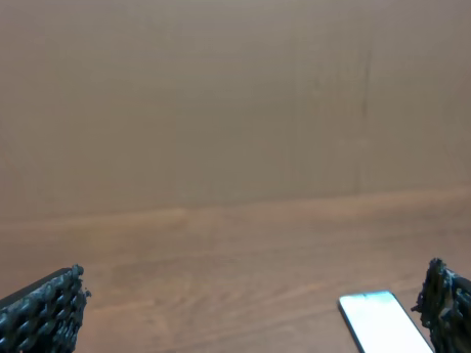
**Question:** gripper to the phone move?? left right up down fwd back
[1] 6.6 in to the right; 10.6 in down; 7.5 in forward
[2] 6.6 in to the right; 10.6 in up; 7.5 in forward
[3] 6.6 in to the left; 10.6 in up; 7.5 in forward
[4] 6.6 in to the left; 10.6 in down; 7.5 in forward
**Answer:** [1]

